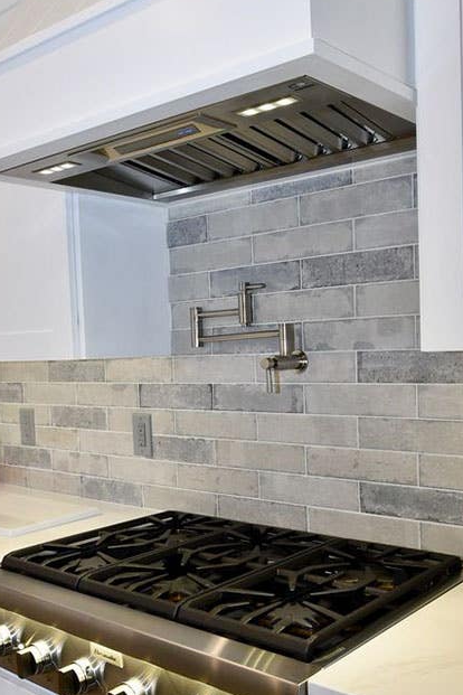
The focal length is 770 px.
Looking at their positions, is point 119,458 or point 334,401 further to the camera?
point 119,458

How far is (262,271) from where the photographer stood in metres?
2.12

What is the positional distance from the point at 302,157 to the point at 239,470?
88 centimetres

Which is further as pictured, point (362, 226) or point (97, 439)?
point (97, 439)

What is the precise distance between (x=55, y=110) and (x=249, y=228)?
0.67 meters

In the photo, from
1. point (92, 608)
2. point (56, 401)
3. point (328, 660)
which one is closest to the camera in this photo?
point (328, 660)

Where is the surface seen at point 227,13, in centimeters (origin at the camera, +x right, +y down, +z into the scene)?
(-1, -58, 137)

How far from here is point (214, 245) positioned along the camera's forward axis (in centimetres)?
223

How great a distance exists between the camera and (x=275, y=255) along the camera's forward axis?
2.09 m

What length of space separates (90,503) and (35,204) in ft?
3.33

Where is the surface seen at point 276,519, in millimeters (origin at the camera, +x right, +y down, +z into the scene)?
(125, 474, 2109)

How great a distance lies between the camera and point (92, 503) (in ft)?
8.52

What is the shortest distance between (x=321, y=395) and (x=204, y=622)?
752mm

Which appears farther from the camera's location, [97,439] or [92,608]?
[97,439]

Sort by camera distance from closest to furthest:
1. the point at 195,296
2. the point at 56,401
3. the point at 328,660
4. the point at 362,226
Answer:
the point at 328,660, the point at 362,226, the point at 195,296, the point at 56,401

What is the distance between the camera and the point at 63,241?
2116 mm

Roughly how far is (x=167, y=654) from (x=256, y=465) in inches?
32.4

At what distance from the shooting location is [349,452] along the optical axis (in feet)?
6.37

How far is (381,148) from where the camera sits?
178 cm

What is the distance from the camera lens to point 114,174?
2.06 m

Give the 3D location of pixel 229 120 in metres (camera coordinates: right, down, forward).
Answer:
(0.00, -0.45, 1.57)

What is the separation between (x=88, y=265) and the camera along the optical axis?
213cm

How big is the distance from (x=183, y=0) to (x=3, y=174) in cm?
71
